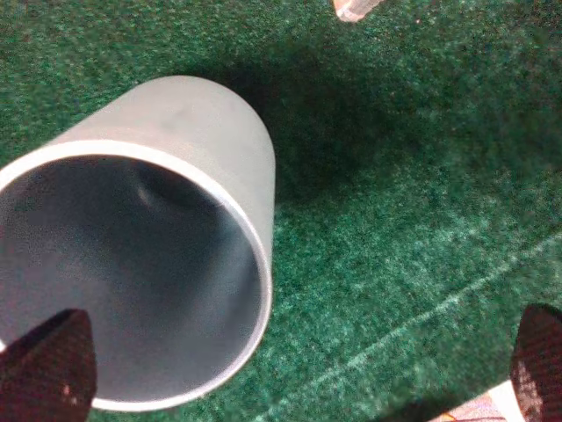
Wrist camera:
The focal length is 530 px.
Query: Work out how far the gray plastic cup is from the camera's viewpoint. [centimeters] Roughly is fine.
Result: 22 cm.
